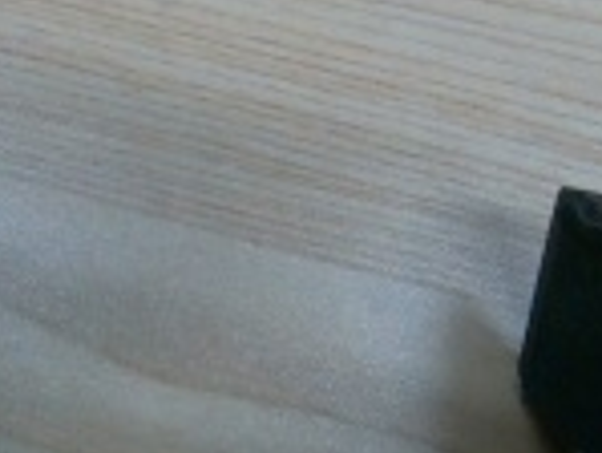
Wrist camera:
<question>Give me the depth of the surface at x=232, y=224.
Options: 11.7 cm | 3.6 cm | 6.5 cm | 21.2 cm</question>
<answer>11.7 cm</answer>
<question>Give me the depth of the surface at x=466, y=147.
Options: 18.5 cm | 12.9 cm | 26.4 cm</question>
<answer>12.9 cm</answer>
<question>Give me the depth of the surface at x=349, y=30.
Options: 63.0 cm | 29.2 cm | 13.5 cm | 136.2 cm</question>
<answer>13.5 cm</answer>
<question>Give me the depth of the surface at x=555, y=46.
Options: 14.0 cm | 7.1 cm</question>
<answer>14.0 cm</answer>
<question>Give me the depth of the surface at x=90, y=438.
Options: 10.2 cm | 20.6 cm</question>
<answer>10.2 cm</answer>
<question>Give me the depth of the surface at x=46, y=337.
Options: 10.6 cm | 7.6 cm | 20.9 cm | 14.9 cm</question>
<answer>10.6 cm</answer>
